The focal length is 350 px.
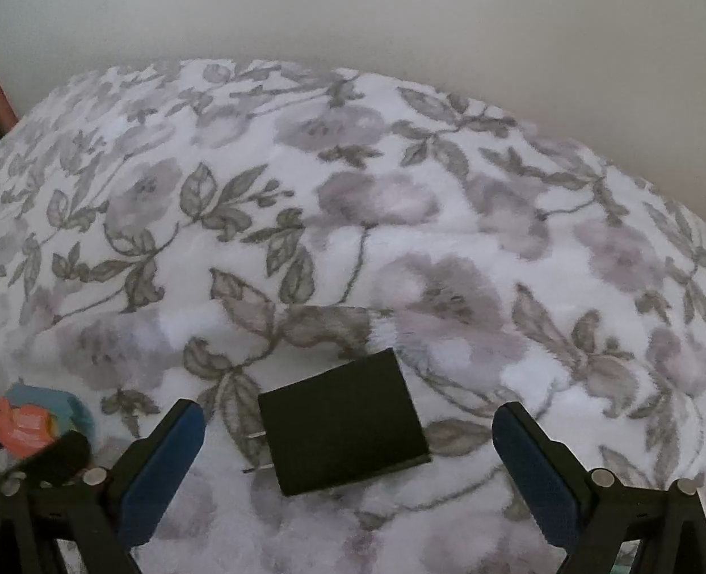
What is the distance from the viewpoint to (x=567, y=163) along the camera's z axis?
0.688ft

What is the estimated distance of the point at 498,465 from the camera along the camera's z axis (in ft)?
0.40

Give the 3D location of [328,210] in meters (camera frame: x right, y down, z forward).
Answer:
(-0.013, -0.042, 0.188)

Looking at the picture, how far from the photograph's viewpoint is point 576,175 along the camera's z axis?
8.02 inches

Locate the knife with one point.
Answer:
[28,420]

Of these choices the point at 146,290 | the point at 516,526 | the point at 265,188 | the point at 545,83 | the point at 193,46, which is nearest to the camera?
the point at 516,526

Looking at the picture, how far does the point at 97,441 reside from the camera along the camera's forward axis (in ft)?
0.41

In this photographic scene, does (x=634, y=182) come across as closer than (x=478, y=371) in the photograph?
No

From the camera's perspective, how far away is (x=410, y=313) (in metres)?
0.14

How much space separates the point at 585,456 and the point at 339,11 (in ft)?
1.23

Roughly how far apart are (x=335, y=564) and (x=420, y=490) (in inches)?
1.81

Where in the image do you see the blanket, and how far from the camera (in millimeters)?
(396, 218), 183 millimeters

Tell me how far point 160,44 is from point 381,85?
0.33 meters

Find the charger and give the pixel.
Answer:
[343,426]

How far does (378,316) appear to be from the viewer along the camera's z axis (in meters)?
0.14

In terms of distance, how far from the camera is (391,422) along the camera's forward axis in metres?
0.11

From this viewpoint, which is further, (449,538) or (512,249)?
(512,249)

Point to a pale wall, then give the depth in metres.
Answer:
[396, 3], 0.228 metres

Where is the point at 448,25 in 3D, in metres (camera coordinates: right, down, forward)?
(0.082, -0.223, 0.227)

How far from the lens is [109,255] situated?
0.18 m

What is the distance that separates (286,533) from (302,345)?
79 millimetres
